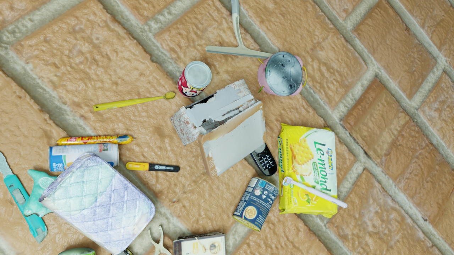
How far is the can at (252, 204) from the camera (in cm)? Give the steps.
Endpoints: (267, 181), (245, 225)
True size ≈ 12.1 cm
Apparent size = √((267 - 245)² + (225 - 181)²) = 49 px
Focal length ≈ 330 px
Distance from the camera = focal length · true size / apparent size = 330 · 12.1 / 49 = 81.5 cm
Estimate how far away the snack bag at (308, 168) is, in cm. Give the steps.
Endpoints: (306, 126), (308, 214)
True size ≈ 23.1 cm
Apparent size = √((308 - 306)² + (214 - 126)²) = 88 px
Distance from the camera = focal length · true size / apparent size = 330 · 23.1 / 88 = 86.6 cm
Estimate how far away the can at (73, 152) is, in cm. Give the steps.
Endpoints: (48, 159), (118, 154)
True size ≈ 14.8 cm
Apparent size = √((118 - 48)² + (159 - 154)²) = 70 px
Distance from the camera = focal length · true size / apparent size = 330 · 14.8 / 70 = 69.8 cm
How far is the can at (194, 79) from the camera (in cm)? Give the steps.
Endpoints: (206, 64), (180, 93)
True size ≈ 9.3 cm
Apparent size = √((206 - 180)² + (93 - 64)²) = 39 px
Distance from the camera = focal length · true size / apparent size = 330 · 9.3 / 39 = 78.7 cm
